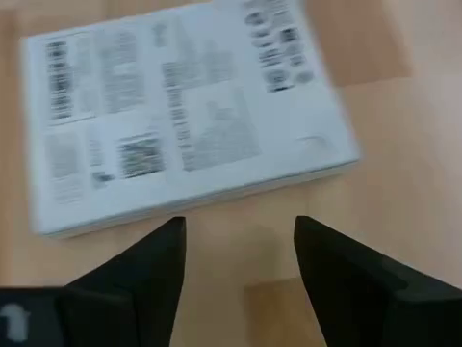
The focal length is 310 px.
From the fingertips, the distance to the white printed packet comes to 46 mm.
